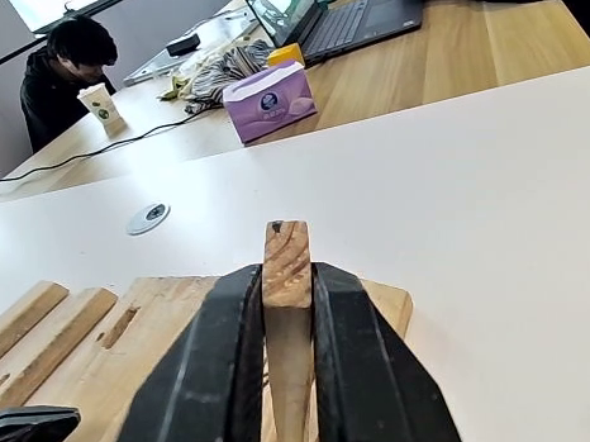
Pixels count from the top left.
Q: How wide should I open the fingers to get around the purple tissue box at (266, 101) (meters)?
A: The purple tissue box at (266, 101): about 0.115 m.
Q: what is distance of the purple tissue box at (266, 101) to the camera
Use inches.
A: 21.2 in.
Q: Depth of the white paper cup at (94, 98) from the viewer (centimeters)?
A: It's 99.4 cm away.
